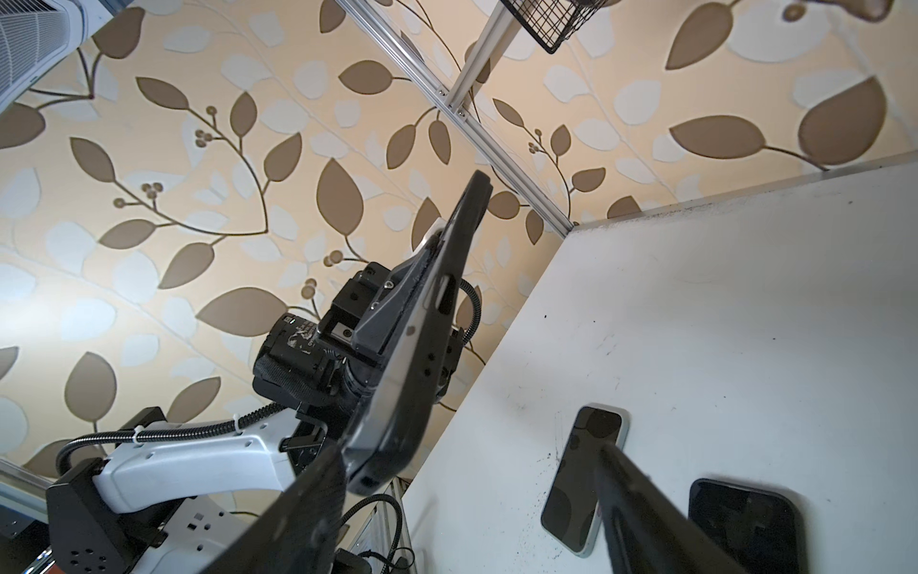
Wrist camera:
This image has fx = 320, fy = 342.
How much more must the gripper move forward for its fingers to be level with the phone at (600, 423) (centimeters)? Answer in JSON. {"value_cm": 22.2}
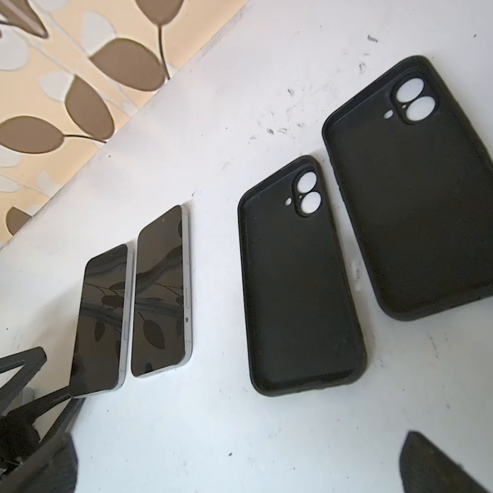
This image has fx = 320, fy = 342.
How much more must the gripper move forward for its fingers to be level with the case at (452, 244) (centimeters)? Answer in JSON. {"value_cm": 8.8}
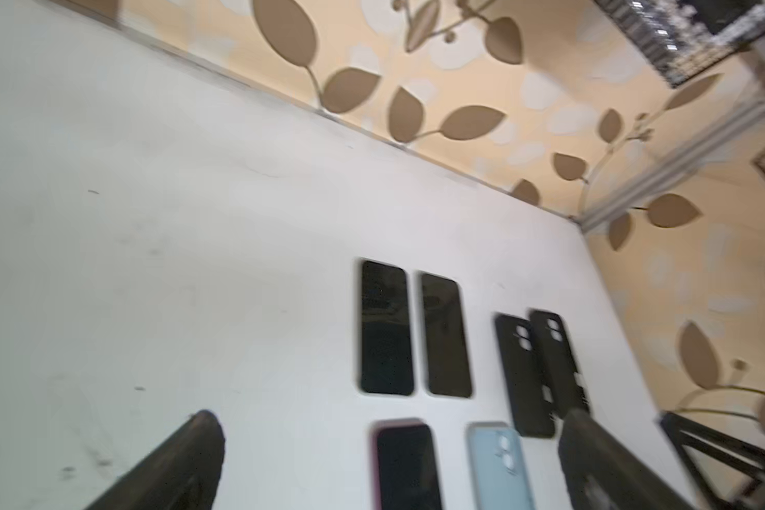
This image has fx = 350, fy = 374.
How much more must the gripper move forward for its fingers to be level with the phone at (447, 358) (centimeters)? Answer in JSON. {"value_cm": 25.2}
